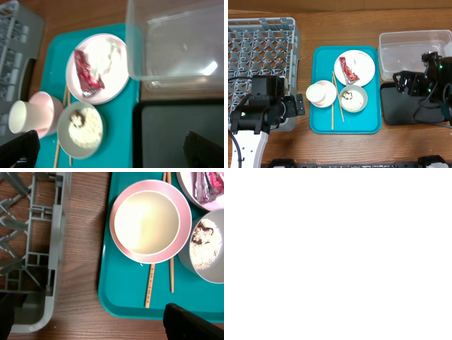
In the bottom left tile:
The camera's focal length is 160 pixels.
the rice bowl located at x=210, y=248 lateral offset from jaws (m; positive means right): 0.224
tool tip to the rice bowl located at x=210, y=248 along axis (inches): 7.6
